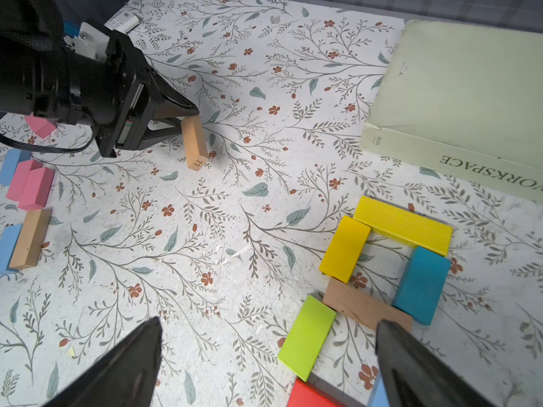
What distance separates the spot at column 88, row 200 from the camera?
340mm
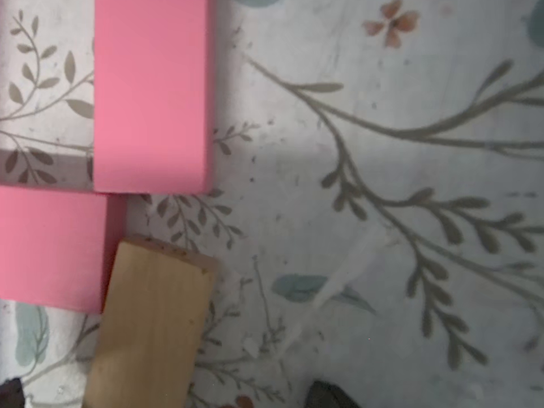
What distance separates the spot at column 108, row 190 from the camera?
87mm
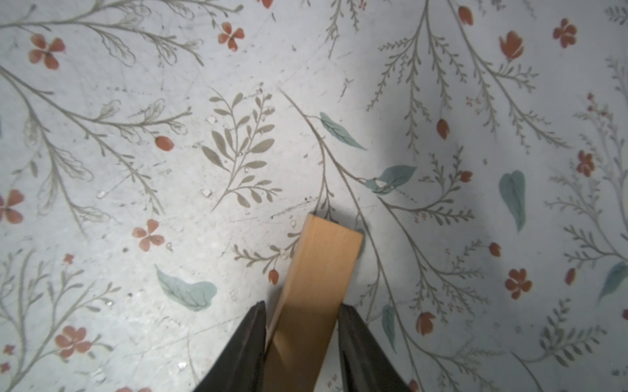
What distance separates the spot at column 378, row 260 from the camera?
111mm
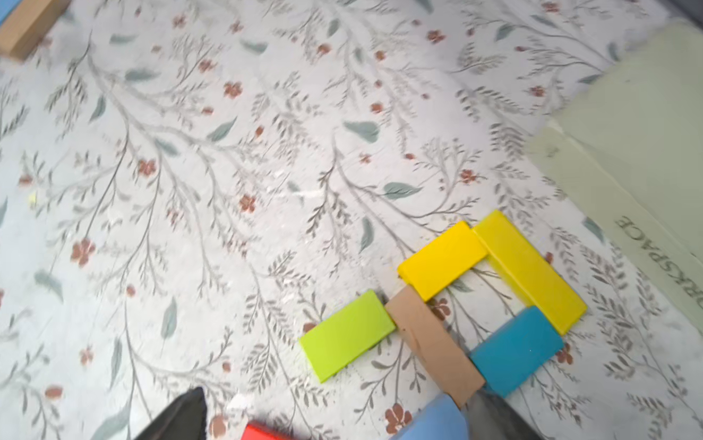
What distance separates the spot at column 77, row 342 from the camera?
237mm
